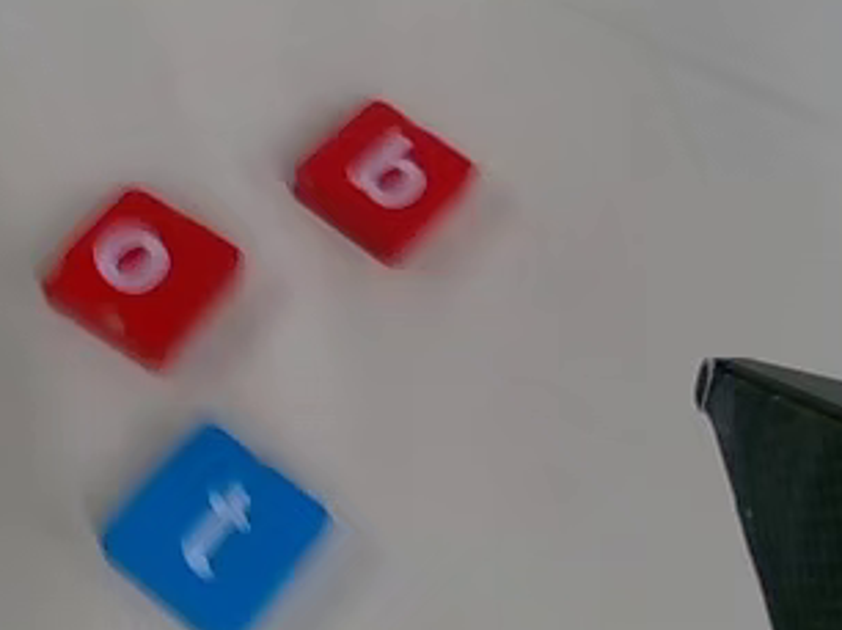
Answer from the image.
Prompt: How wide must the gripper open to fit around the blue tile?
Response: 3.2 centimeters.

